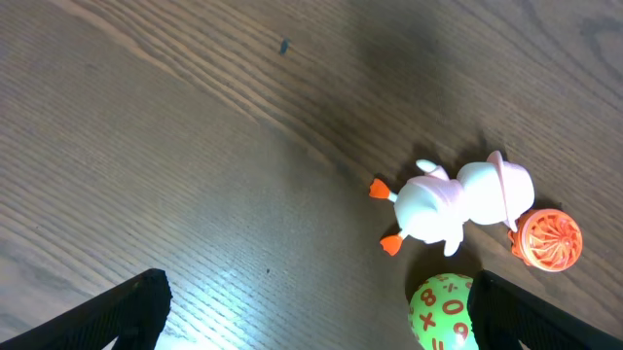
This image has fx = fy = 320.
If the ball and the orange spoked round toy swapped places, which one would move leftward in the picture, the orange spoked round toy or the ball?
the orange spoked round toy
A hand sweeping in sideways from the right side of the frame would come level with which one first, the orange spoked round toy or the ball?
the orange spoked round toy
